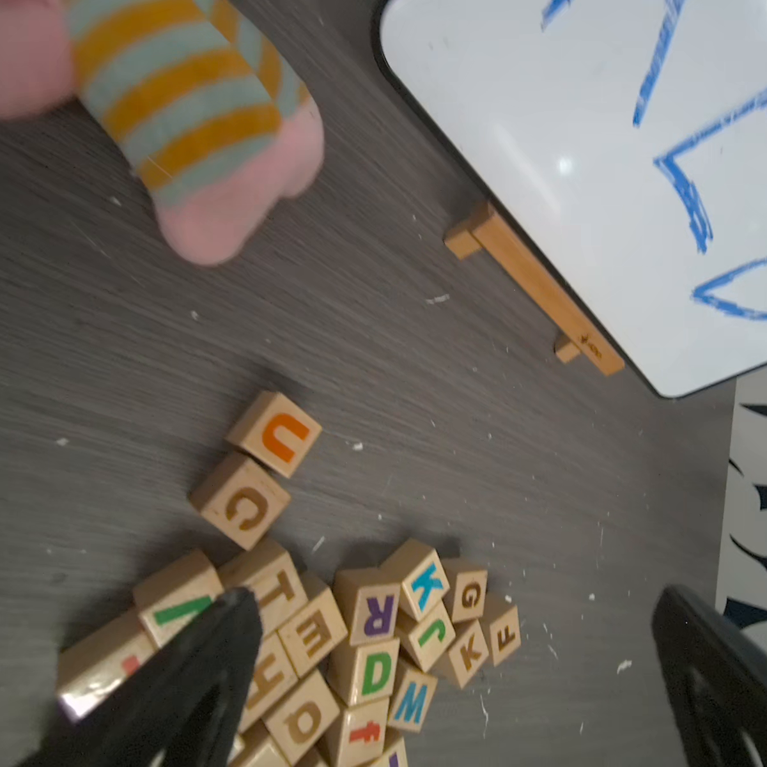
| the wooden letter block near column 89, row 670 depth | 7 inches |
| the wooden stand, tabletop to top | 2 inches |
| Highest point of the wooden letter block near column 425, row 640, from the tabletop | 1 inch |
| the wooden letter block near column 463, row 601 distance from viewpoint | 11 inches |
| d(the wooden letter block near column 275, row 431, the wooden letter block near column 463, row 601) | 7 inches |
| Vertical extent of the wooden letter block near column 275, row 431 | 1 inch |
